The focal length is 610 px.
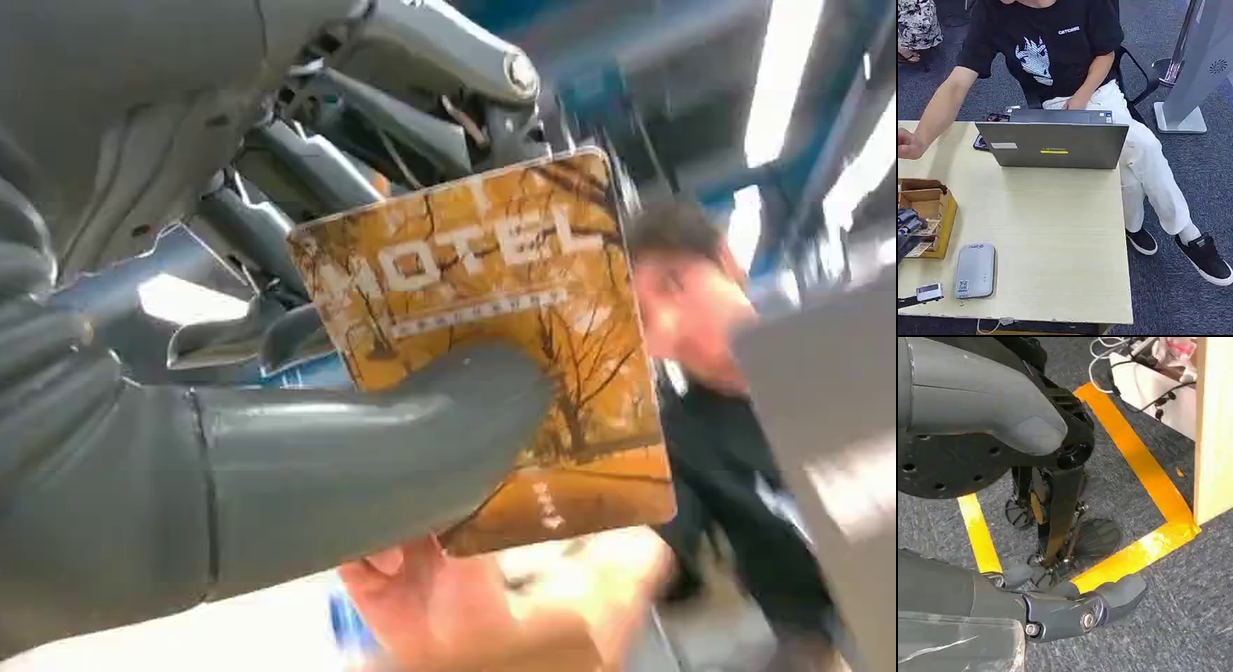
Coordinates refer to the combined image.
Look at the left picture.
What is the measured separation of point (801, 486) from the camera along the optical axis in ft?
1.05

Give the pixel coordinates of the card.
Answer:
(597, 356)

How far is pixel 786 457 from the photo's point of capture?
32.4 cm

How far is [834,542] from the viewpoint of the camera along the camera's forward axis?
0.32 metres

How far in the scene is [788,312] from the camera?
32.6cm

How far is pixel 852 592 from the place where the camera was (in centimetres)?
31.0
